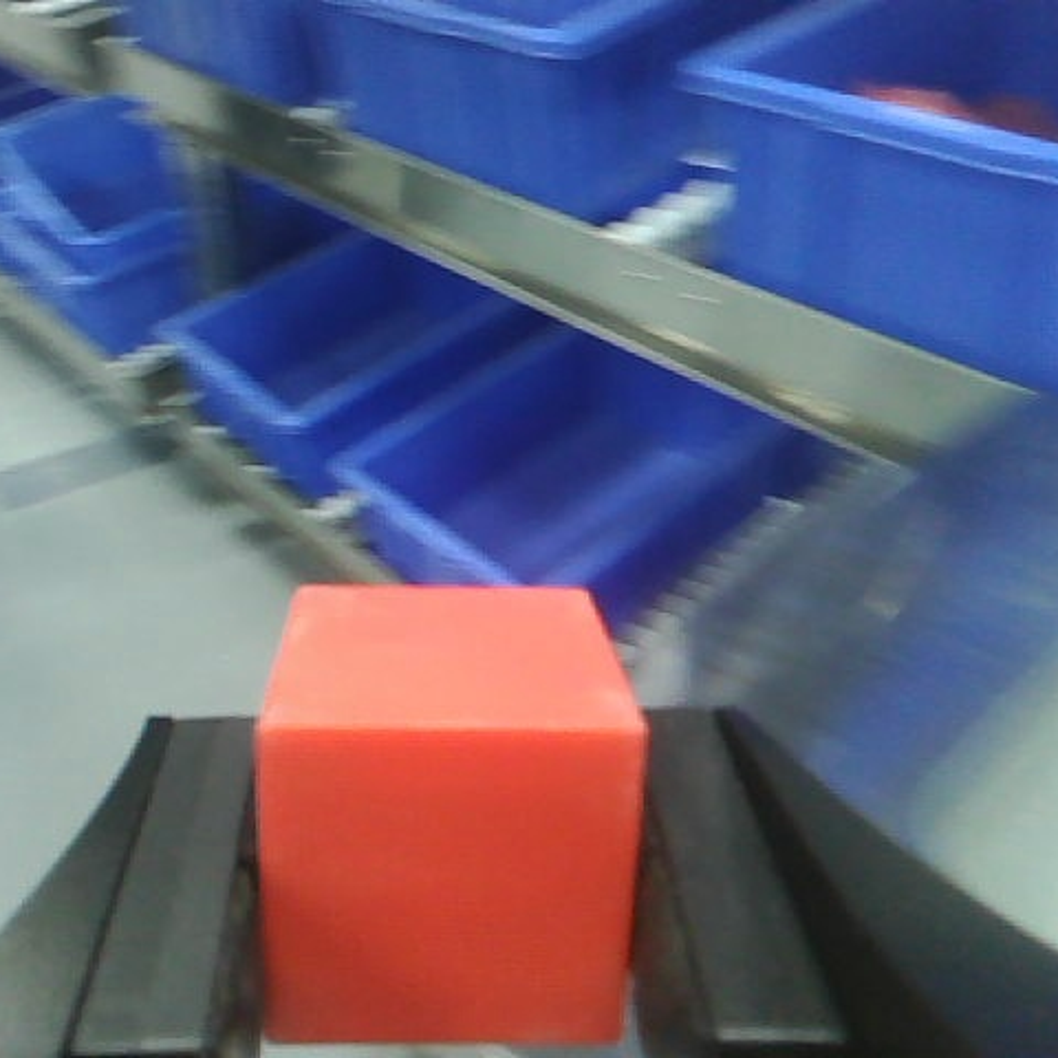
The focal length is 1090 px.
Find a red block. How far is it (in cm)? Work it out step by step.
Position in the image: (452, 732)
Edges: (260, 813), (639, 817)
Size in pixels = sqrt((639 - 260)^2 + (817 - 813)^2) = 379 px
True size: about 3.3 cm
Distance = focal length * true size / size in pixels = 1090 * 3.3 / 379 = 9.5 cm
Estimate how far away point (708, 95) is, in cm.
75.7
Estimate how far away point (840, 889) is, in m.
0.080
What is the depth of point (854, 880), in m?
0.081
